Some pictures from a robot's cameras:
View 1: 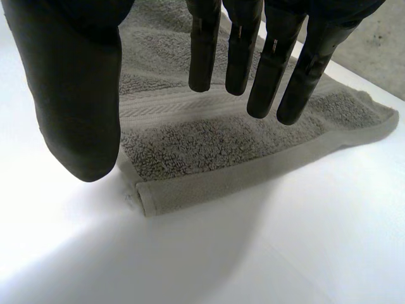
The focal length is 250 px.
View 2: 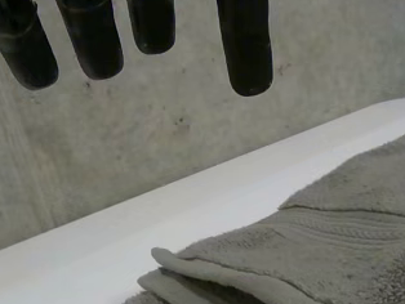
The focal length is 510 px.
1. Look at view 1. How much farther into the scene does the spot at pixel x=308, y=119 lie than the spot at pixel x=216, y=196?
8.5cm.
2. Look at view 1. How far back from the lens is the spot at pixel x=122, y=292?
10.8cm.
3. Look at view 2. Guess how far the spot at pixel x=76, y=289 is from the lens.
39.8cm.
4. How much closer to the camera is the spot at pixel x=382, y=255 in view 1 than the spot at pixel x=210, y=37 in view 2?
58.1cm.
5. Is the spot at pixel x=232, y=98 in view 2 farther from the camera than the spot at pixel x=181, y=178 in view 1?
Yes.
